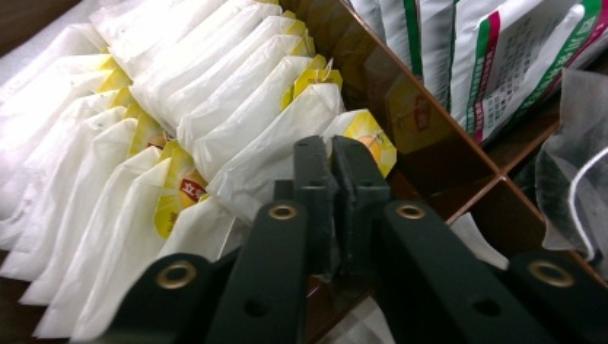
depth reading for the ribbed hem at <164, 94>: not in view
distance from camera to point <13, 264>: 9 centimetres
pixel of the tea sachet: <277, 153>
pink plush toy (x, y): pink plush toy not found
